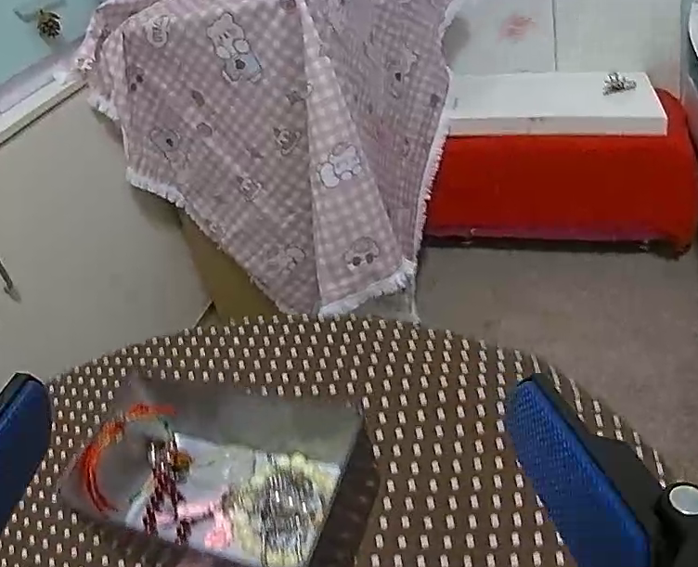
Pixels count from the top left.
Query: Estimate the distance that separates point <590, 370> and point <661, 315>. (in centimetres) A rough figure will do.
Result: ~25 centimetres
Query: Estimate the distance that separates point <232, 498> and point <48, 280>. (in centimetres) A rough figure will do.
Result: ~80 centimetres
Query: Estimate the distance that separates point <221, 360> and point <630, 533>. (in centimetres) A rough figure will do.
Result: ~36 centimetres
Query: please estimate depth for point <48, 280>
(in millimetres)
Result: Maybe 939 millimetres.
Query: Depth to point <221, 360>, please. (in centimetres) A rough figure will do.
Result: It's about 41 centimetres away.
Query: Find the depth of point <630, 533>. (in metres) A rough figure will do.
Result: I'd estimate 0.07 metres.
